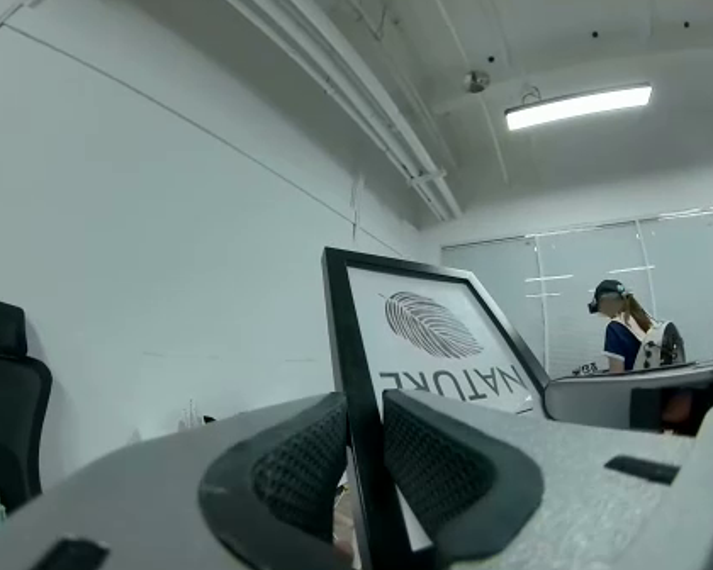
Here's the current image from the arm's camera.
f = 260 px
Q1. Nearer to camera: the point at <589, 265>, or the point at <348, 260>?
A1. The point at <348, 260>.

Q2. Nearer to camera: the point at <457, 479>, or the point at <328, 143>?
A2. The point at <457, 479>.

Q3. Nearer to camera: the point at <257, 162>, or the point at <353, 112>?
A3. The point at <257, 162>.

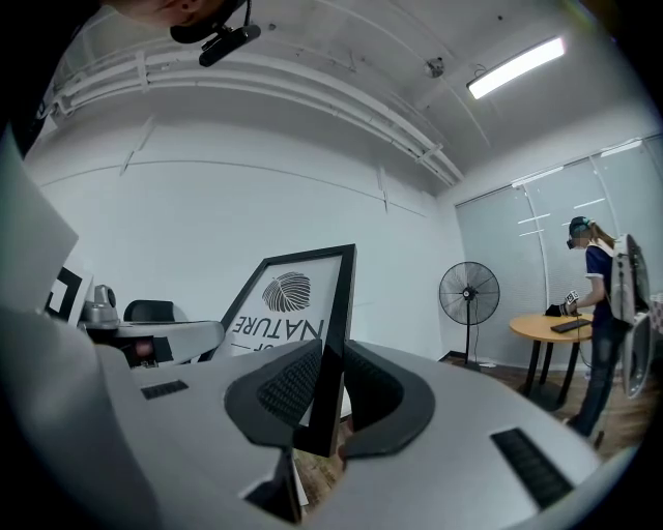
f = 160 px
Q4. Nearer to camera: the point at <355, 207>, or the point at <280, 360>?
A4. The point at <280, 360>.

Q5. Nearer to camera: the point at <211, 226>, or the point at <366, 216>?
A5. The point at <211, 226>.

Q6. Nearer to camera: the point at <287, 283>, or the point at <448, 198>?
A6. The point at <287, 283>.

